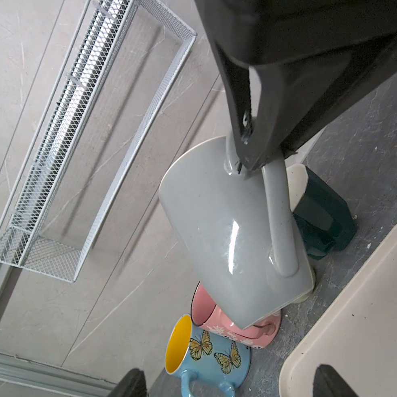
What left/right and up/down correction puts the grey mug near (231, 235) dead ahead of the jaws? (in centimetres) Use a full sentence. Aligning the claw with the grey mug near (231, 235) in the tool frame takes 0.2 cm to the right and 1.9 cm up.
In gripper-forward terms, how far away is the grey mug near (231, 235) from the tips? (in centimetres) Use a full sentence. The along-axis distance from the fingertips to the grey mug near (231, 235) works out to 7.1 cm.
